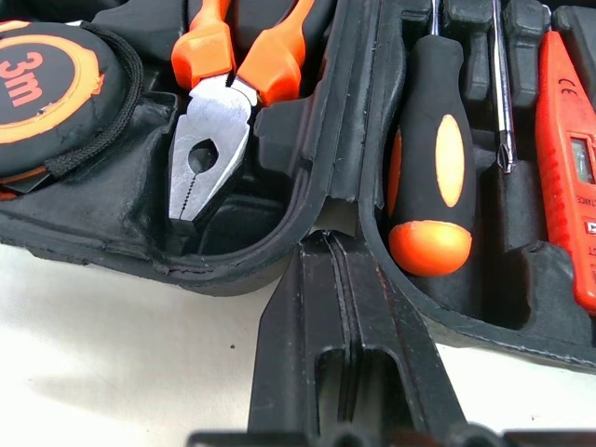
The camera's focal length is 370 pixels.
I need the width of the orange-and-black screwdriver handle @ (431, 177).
2.3 cm

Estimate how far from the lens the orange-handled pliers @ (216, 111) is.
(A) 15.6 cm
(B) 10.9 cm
B

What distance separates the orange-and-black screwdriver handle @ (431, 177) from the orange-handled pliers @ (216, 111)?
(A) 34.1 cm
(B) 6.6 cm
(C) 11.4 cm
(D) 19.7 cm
B

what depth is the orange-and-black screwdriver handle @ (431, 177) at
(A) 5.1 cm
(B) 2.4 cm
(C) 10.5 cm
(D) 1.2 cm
C

